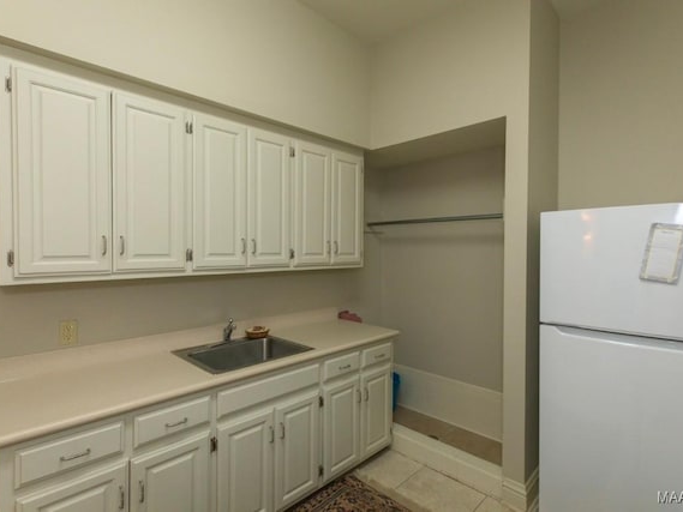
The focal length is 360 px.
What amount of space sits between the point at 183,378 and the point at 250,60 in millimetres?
1823

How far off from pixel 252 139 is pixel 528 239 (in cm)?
175

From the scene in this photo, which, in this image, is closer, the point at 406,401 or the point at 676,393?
the point at 676,393

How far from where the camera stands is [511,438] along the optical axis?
213 cm

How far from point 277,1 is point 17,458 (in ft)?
8.61

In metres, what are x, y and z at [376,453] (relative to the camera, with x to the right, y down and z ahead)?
(0.26, 1.43, 2.60)

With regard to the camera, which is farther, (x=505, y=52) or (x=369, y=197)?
(x=369, y=197)

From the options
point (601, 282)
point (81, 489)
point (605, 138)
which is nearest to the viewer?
point (81, 489)

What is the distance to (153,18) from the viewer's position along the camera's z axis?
1805 mm

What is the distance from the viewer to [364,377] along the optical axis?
7.90ft

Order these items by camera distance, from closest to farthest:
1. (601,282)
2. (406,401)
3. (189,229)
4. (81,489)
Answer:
(81,489)
(601,282)
(189,229)
(406,401)

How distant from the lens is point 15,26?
144 cm

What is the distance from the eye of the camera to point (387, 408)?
8.55 feet

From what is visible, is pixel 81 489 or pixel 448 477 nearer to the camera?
pixel 81 489

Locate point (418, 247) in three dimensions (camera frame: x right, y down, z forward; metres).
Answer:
(0.74, -0.08, 3.43)

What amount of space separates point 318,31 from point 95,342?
2.41m

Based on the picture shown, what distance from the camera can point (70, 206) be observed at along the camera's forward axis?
159cm

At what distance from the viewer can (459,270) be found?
10.4 ft

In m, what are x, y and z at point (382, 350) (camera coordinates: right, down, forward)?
(0.29, 0.67, 2.54)

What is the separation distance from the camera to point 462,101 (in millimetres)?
2343

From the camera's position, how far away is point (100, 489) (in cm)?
140

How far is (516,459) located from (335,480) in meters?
1.12

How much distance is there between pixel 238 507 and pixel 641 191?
292cm
